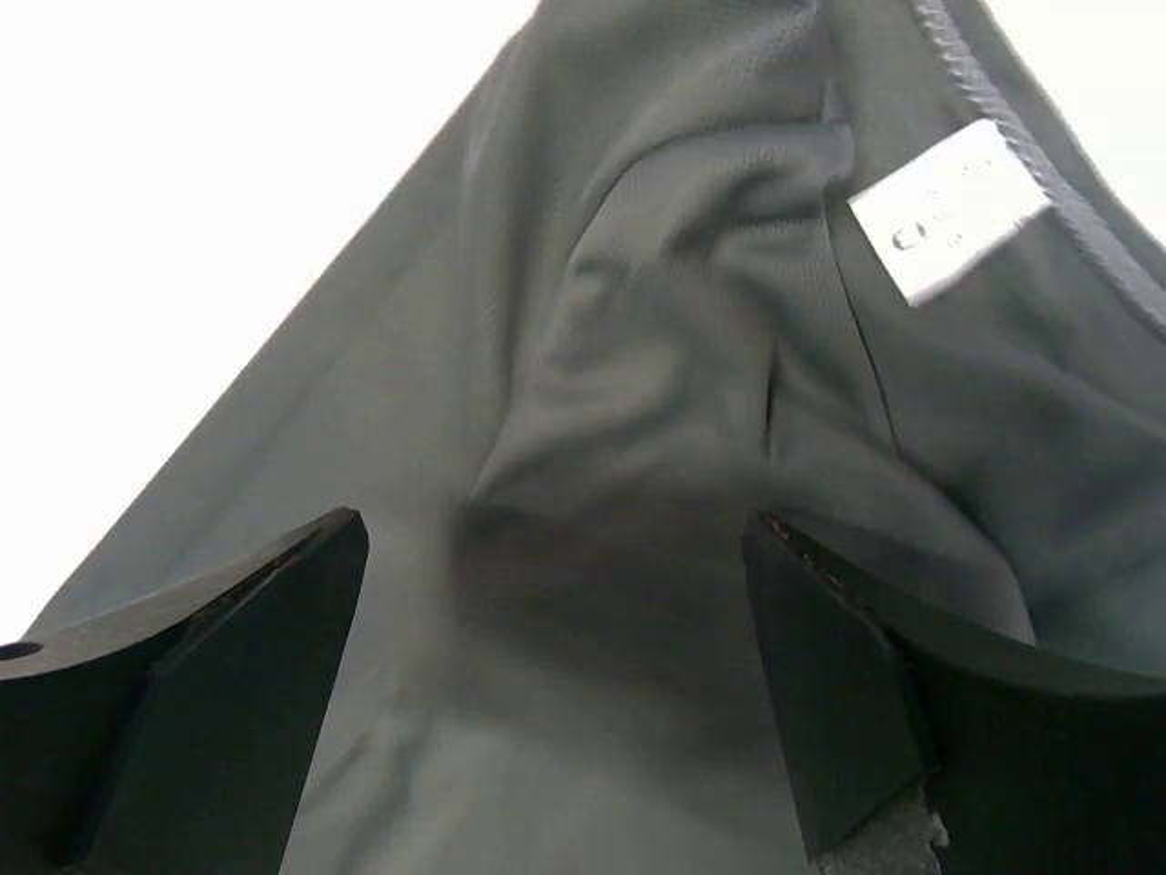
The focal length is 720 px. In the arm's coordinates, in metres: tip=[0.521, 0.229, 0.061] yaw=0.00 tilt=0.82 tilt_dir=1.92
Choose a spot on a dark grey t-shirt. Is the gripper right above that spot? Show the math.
Dark grey t-shirt: pixel (616, 329)
Going straight down, the gripper lands at: (602, 500)
Gap right in the image ~ 0.005 m
Gap up in the image ~ 0.042 m
Image right, in the arm's axes = (cos(yaw), sin(yaw)) = (cos(0.00), sin(0.00)) = (1.000, 0.000)
Image up, in the arm's axes = (-sin(yaw), cos(yaw)) = (0.000, 1.000)
Move = gap right * image right + gap up * image up = 0.005 * (1.000, 0.000) + 0.042 * (0.000, 1.000) = (0.005, 0.042) m
Target = tip + move = (0.521, 0.229) + (0.005, 0.042) = (0.526, 0.271) m
Distance to move = sqrt(0.005**2 + 0.042**2) = 0.042 m
Lined up (within 0.02 m)? 0.042 >= 0.02, so no
